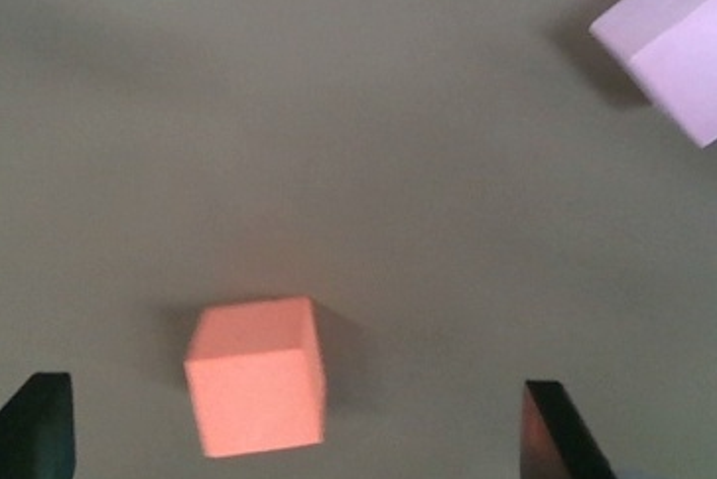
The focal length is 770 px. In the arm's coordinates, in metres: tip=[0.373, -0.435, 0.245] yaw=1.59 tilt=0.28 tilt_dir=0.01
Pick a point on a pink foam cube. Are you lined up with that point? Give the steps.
Pink foam cube: at (706, 36)
Where the gripper would land: (326, 73)
Offset right in the image ≈ 0.170 m
Offset up in the image ≈ 0.033 m
Image right, in the arm's axes = (cos(yaw), sin(yaw)) = (cos(1.59), sin(1.59)) = (-0.019, 1.000)
Image up, in the arm's axes = (-sin(yaw), cos(yaw)) = (-1.000, -0.019)
Move = offset right × image right + offset up × image up = 0.170 × (-0.019, 1.000) + 0.033 × (-1.000, -0.019) = (-0.036, 0.169) m
New position = tip + move = (0.373, -0.435) + (-0.036, 0.169) = (0.337, -0.266) m
Distance to move = √((-0.036)² + 0.169²) = 0.173 m
Lined up (within 0.02 m)? 0.173 ≥ 0.02, so no
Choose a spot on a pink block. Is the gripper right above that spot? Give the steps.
Pink block: at (255, 365)
Where the gripper would land: (326, 73)
Offset right in the image ≈ -0.040 m
Offset up in the image ≈ -0.141 m
Image right, in the arm's axes = (cos(yaw), sin(yaw)) = (cos(1.59), sin(1.59)) = (-0.019, 1.000)
Image up, in the arm's axes = (-sin(yaw), cos(yaw)) = (-1.000, -0.019)
Move = offset right × image right + offset up × image up = -0.040 × (-0.019, 1.000) + (-0.141) × (-1.000, -0.019) = (0.142, -0.037) m
New position = tip + move = (0.373, -0.435) + (0.142, -0.037) = (0.515, -0.472) m
Distance to move = √(0.142² + (-0.037)²) = 0.147 m
Lined up (within 0.02 m)? 0.147 ≥ 0.02, so no
